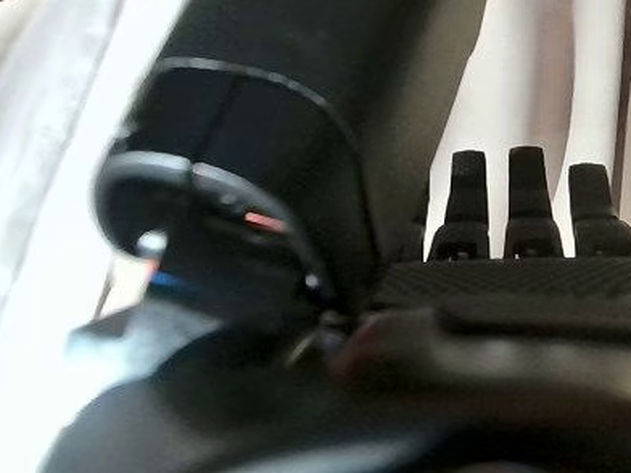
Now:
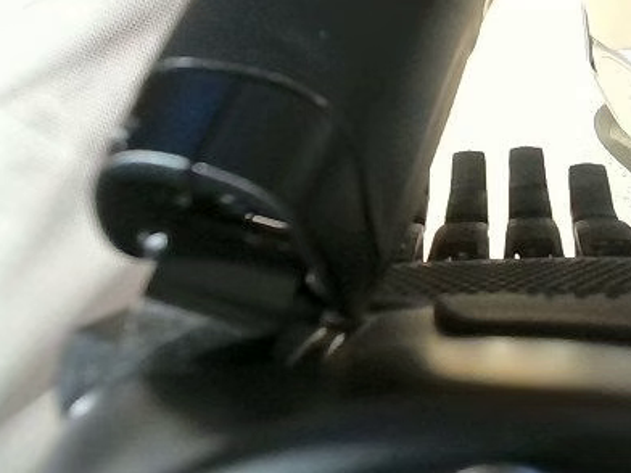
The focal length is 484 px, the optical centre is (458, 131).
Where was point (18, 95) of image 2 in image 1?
out of view
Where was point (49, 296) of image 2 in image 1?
out of view
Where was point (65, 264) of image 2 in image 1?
out of view
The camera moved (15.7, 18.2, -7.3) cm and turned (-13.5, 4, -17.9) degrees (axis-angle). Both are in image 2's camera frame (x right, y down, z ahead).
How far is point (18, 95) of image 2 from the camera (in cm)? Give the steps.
In image 1: out of view, so can't triangulate
Depth by eye ≈ 44.0 cm
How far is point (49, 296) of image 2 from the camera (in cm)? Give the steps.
In image 1: out of view, so can't triangulate
Depth by eye ≈ 43.8 cm
